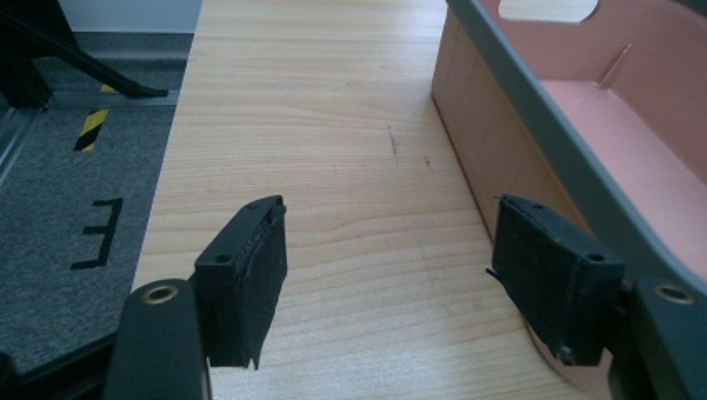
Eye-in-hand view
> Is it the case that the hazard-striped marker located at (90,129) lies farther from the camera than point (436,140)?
yes
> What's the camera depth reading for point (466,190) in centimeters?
approx. 23.3 centimetres
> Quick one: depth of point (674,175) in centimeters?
approx. 25.8 centimetres
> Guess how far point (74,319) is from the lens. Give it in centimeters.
approx. 74.5 centimetres
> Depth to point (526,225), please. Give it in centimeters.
approx. 8.7 centimetres
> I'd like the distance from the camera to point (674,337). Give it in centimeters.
approx. 5.4 centimetres
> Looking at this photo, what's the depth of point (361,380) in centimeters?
approx. 15.5 centimetres
